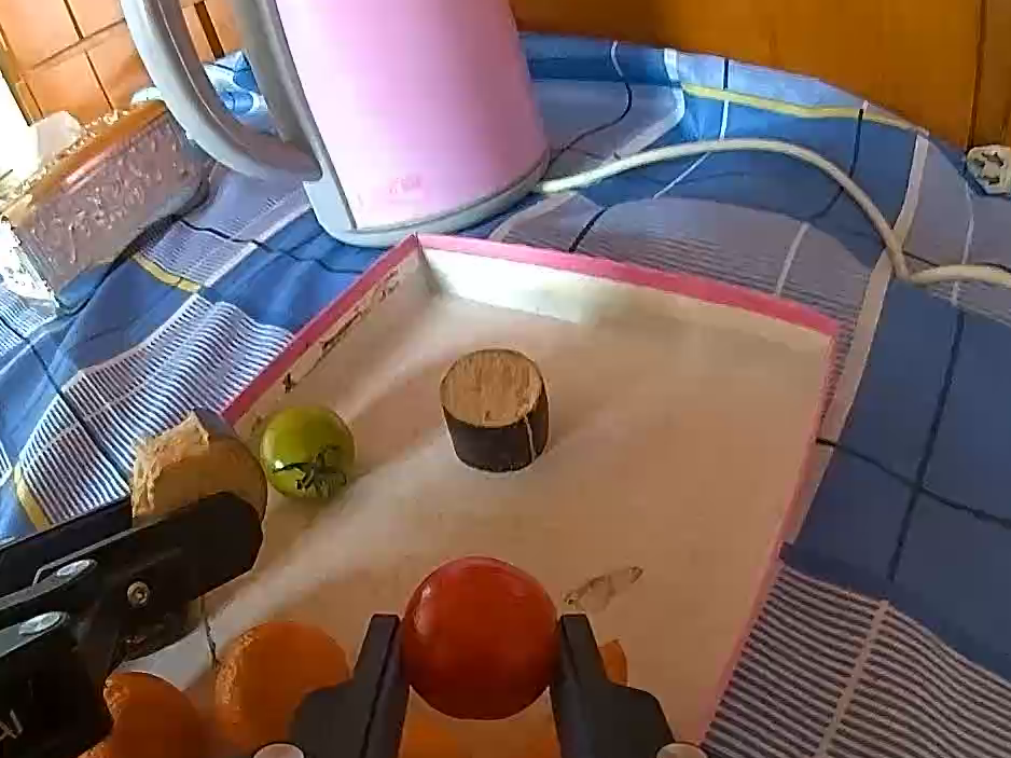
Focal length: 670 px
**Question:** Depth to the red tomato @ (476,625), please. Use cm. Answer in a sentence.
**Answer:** The depth of the red tomato @ (476,625) is 10.5 centimeters.

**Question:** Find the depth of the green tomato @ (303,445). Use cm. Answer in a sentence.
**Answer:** Looking through the camera, the green tomato @ (303,445) is about 21.1 centimeters away.

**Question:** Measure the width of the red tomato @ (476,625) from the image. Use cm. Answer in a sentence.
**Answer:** The red tomato @ (476,625) has a width of 2.6 centimeters.

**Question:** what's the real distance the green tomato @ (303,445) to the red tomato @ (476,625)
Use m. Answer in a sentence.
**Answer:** The direct distance between the green tomato @ (303,445) and the red tomato @ (476,625) works out to 0.124 meters.

